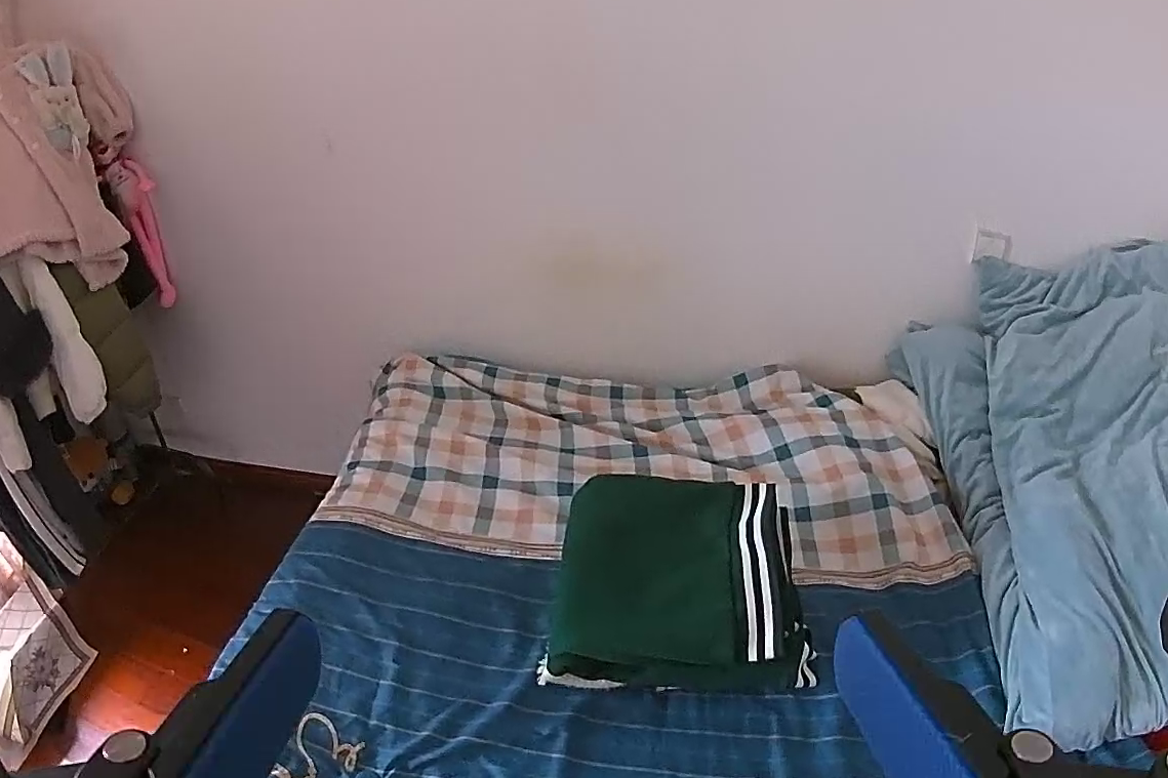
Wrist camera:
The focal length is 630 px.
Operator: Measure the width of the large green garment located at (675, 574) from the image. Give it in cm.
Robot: Looks like 36.7 centimeters.
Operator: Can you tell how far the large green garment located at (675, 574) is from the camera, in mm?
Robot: That's 915 millimeters.
